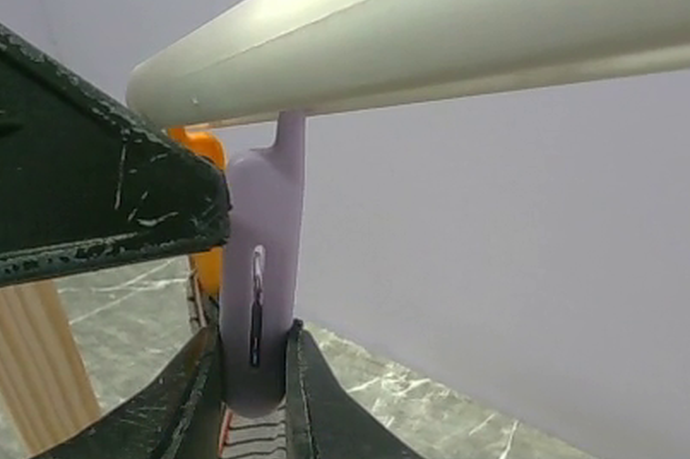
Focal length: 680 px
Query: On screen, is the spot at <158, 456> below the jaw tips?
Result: yes
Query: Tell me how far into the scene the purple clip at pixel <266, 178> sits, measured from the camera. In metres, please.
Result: 0.124
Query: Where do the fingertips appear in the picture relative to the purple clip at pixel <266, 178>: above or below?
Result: below
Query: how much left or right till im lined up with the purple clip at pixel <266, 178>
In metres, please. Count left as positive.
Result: -0.003
